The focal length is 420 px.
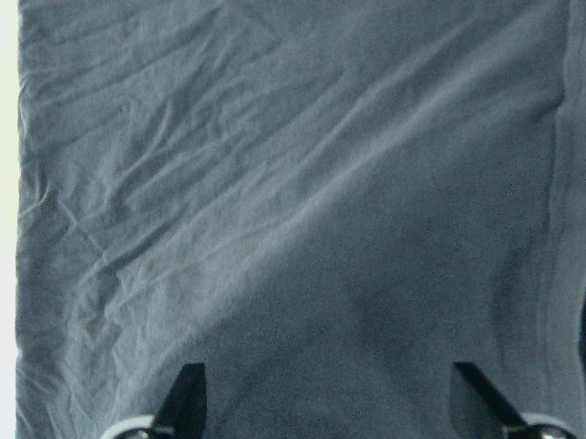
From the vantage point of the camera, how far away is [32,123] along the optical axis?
0.29 meters

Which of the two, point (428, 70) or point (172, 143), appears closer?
point (428, 70)

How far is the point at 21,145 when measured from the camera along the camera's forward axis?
0.973 ft

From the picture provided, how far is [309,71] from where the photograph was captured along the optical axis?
0.21 metres

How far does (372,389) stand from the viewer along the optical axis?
0.617 feet

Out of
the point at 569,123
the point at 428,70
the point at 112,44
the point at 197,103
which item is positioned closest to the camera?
the point at 569,123

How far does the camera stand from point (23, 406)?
0.27 meters

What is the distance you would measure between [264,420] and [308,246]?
3.55 inches

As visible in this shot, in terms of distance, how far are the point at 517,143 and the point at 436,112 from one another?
0.04m

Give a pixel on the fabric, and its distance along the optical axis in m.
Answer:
[293, 183], 0.202 m

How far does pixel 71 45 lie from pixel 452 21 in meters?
0.24

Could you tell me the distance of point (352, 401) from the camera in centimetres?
19.2

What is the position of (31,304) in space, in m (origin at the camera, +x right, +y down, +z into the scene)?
(-0.171, 0.056, 0.275)

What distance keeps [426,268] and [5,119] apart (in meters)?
0.32

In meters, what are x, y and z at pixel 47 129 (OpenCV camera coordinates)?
(-0.167, -0.060, 0.285)

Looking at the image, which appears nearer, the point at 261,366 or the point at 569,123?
the point at 569,123

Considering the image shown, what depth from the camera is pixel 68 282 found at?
0.876 feet

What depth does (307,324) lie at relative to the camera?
7.68 inches
